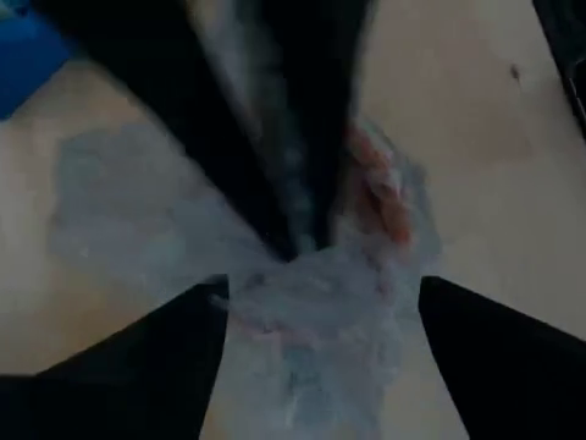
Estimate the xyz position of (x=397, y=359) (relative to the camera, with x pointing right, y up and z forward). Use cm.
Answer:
(6.5, -8.7, 24.4)

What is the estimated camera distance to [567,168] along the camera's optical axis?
25.1cm

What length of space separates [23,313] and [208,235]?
5.44 inches

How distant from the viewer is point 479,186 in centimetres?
25.3

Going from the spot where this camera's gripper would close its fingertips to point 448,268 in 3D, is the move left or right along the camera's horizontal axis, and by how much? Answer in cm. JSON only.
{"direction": "right", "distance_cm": 9.0}

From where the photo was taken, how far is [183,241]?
0.850 ft

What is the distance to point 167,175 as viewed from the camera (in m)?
0.26

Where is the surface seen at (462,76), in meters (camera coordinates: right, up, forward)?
(0.110, 0.093, 0.259)

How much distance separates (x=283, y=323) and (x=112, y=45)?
198 mm

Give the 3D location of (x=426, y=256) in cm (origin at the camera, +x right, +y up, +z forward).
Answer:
(8.4, -2.3, 25.1)

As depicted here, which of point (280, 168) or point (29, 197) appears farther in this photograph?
point (29, 197)

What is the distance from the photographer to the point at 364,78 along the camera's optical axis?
261 mm

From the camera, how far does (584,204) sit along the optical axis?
0.25 metres

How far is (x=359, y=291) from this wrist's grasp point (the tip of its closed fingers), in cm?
13.9

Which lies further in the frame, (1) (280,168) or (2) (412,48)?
(2) (412,48)

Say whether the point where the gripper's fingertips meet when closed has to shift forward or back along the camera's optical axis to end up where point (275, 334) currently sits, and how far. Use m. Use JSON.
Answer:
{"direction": "forward", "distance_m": 0.133}

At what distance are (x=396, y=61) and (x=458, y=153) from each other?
0.07 metres

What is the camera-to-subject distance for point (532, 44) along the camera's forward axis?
0.836 ft

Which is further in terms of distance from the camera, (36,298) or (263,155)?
(36,298)

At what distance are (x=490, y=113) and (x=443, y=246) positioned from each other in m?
0.09

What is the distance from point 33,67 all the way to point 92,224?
11.0cm

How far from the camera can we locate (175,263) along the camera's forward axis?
0.849 feet

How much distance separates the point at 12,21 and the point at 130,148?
95mm

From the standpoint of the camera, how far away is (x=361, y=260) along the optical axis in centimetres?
24.1

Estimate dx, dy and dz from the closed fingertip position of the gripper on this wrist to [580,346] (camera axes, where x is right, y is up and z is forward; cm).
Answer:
(4.1, -0.2, -4.2)
